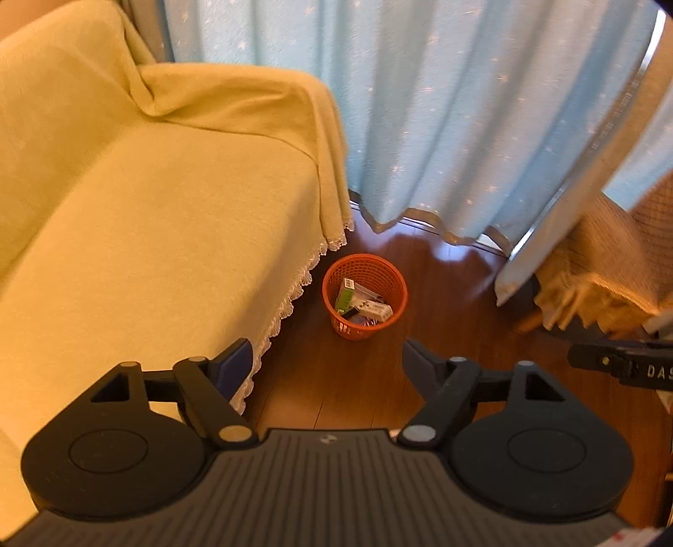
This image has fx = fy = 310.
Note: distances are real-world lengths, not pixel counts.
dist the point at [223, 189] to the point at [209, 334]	280 mm
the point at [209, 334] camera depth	423 mm
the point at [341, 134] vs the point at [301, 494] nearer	the point at [301, 494]
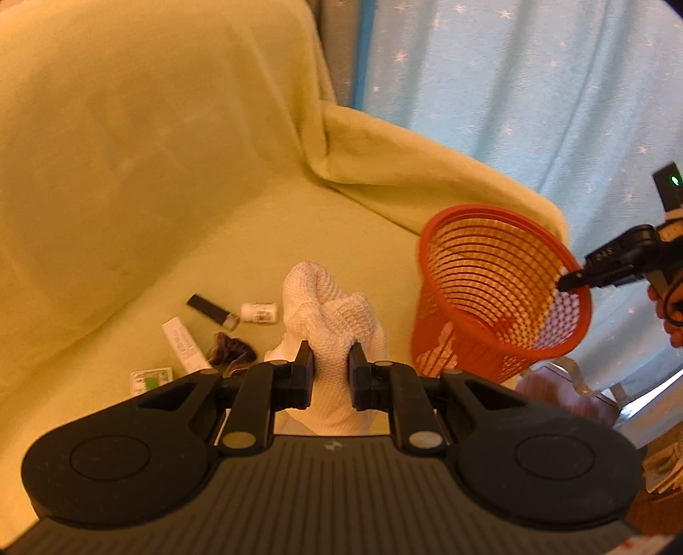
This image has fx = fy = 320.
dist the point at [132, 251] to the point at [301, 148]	350 mm
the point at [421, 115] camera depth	567 mm
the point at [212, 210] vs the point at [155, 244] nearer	the point at [155, 244]
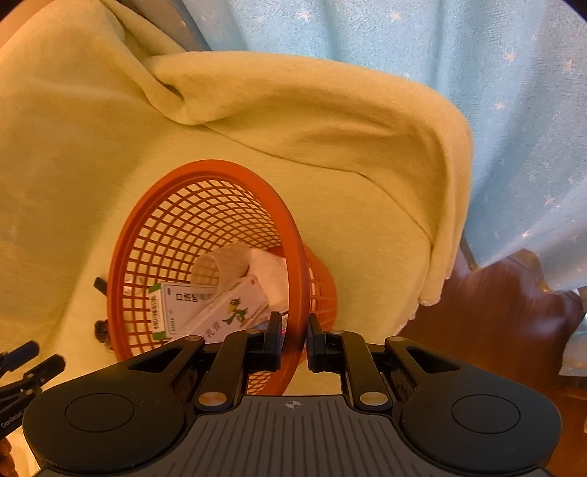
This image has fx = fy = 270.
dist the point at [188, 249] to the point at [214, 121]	331 mm
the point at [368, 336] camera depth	340 mm
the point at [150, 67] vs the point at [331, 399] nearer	the point at [331, 399]
